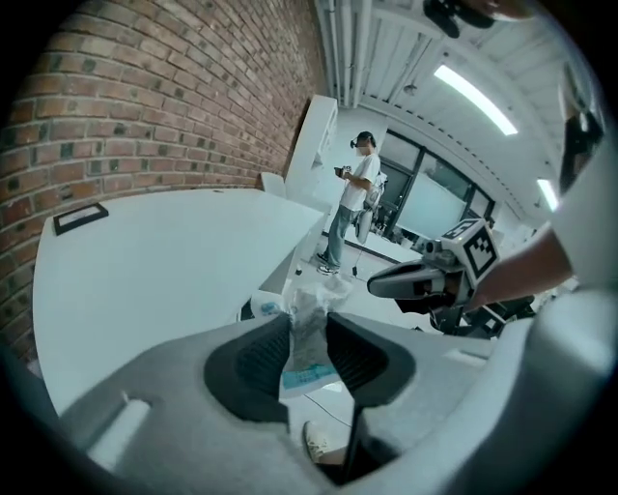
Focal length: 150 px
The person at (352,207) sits 5 feet from the camera.
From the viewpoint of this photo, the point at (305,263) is 6 feet away.
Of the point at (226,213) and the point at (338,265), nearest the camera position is the point at (226,213).
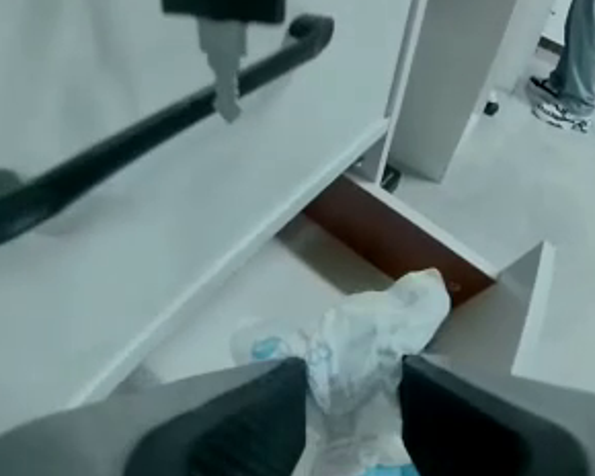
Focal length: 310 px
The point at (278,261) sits 1 foot from the camera.
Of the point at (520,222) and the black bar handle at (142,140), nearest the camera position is the black bar handle at (142,140).
